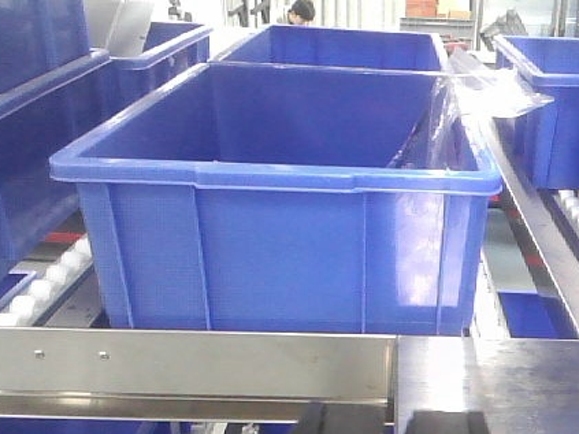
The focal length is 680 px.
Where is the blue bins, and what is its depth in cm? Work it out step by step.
Pixel: (274, 233)
Edges: (80, 192), (486, 203)
Apparent span = √((486 - 80)² + (203 - 192)²) = 406 px
Real span ≈ 31.8 cm
Distance from the camera = focal length · real span / apparent span = 680 · 31.8 / 406 = 53.3 cm
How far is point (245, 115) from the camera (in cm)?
95.6
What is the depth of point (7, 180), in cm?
69.4
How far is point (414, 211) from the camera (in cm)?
53.8
